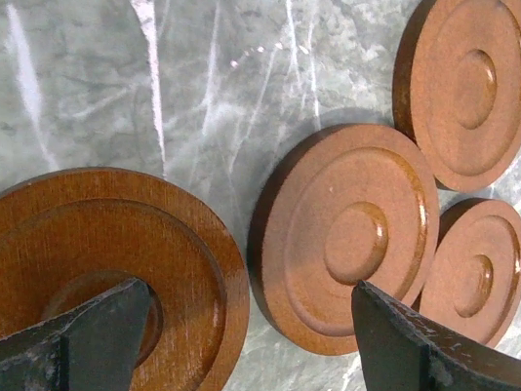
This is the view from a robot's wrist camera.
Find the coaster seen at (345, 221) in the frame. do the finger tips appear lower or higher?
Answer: In the frame, the finger tips appear lower than the coaster seen at (345, 221).
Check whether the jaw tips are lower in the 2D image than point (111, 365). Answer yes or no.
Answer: No.
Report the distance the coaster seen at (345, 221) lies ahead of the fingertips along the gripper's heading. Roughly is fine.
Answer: I'd say 2 inches.
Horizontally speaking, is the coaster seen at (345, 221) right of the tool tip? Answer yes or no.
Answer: yes
